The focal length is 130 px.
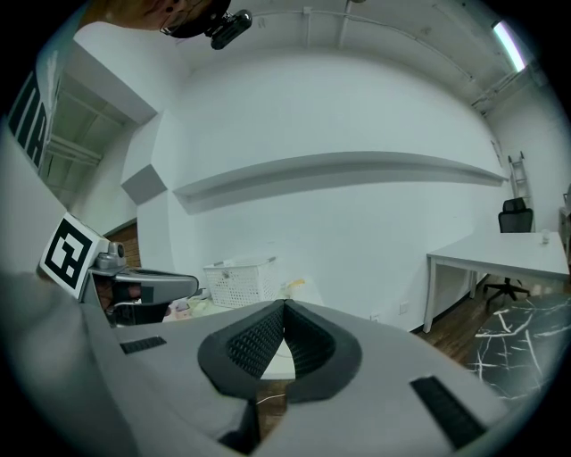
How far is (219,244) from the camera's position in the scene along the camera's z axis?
847mm

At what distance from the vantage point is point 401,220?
2.563ft

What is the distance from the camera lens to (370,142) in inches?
25.61

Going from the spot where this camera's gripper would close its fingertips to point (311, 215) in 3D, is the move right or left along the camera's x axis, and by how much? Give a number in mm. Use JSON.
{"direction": "right", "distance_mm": 163}

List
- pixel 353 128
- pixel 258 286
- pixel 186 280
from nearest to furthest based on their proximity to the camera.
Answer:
pixel 186 280
pixel 258 286
pixel 353 128

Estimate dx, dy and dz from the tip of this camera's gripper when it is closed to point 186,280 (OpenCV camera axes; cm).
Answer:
(-11.6, 0.9, 3.1)

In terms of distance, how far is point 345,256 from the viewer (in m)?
0.797

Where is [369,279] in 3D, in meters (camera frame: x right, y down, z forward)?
(0.551, 0.327, 0.781)

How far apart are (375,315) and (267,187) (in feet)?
3.814

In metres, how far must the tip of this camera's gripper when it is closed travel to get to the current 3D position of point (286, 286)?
0.626

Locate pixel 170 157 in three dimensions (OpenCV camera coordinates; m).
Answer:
(-0.812, -0.513, 0.702)

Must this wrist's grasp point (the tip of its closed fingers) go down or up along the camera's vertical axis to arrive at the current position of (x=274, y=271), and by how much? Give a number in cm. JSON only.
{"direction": "down", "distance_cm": 15.6}

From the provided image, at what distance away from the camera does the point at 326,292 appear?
0.793 metres

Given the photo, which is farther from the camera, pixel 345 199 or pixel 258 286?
pixel 345 199

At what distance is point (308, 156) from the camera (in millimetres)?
676

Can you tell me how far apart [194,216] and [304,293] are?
0.895 meters

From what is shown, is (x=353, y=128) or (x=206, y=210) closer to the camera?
(x=353, y=128)

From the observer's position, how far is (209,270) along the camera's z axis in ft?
1.925

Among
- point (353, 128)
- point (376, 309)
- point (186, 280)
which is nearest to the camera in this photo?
point (186, 280)

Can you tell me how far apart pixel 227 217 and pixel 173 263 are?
451mm

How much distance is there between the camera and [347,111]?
26.19 inches

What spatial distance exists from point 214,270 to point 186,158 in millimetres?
745

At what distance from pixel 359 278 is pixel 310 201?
23.39 inches

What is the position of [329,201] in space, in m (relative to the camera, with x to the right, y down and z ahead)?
(0.271, -0.184, 0.814)

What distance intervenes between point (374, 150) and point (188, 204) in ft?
4.249

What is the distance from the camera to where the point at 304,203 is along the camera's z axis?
82.2cm

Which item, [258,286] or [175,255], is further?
[175,255]
